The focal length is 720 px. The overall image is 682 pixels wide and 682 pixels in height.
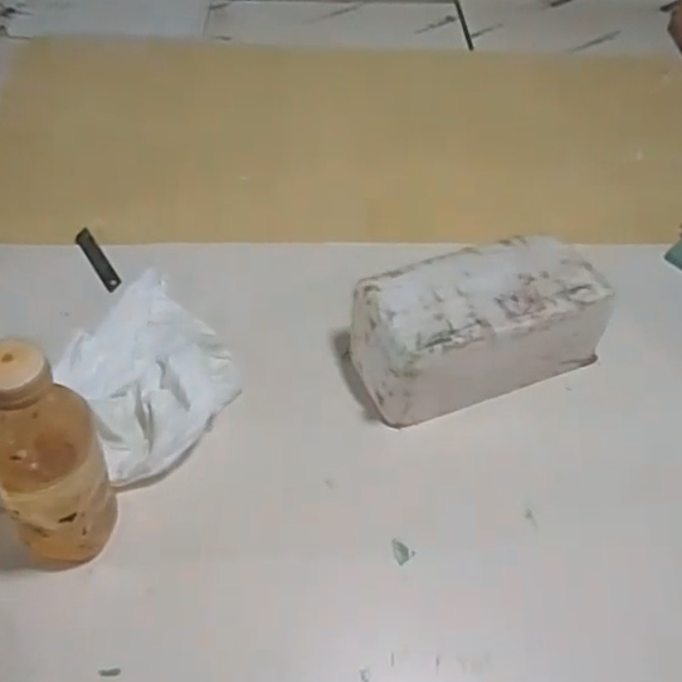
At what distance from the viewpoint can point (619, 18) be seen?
1176mm

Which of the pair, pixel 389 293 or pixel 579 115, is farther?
pixel 579 115

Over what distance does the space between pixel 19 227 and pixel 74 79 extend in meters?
0.22

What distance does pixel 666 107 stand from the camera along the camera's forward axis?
1.00 metres

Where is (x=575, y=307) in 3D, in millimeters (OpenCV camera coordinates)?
(203, -29, 622)

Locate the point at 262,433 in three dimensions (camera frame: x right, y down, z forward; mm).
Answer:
(-69, 81, 634)

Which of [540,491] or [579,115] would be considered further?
[579,115]

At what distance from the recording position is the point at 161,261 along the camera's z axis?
0.76m

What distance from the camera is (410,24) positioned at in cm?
117.7

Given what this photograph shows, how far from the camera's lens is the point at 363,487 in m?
0.61

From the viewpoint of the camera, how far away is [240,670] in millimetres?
517

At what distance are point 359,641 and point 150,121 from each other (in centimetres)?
64.4

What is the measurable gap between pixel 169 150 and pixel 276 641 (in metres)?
0.58

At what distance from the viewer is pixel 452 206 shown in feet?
2.83

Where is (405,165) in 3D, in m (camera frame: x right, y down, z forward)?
(0.080, -0.218, 0.894)

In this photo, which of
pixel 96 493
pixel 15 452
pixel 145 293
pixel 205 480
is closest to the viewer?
pixel 15 452

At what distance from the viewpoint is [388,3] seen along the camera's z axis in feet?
3.85

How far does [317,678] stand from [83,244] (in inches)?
19.89

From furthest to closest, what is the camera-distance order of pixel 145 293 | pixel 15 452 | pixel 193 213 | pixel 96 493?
pixel 193 213
pixel 145 293
pixel 96 493
pixel 15 452

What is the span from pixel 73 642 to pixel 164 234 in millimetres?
440

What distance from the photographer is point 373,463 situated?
624 mm

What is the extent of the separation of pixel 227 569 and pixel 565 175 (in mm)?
646

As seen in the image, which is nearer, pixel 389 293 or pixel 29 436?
pixel 29 436
